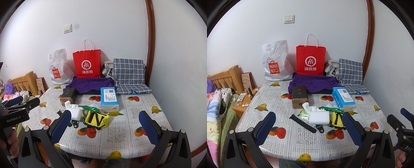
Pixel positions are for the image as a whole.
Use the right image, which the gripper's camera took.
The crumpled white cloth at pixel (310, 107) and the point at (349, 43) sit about 0.700 metres from each other.
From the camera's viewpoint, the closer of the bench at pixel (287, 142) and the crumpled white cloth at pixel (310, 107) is the bench.
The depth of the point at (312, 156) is 0.209 metres.
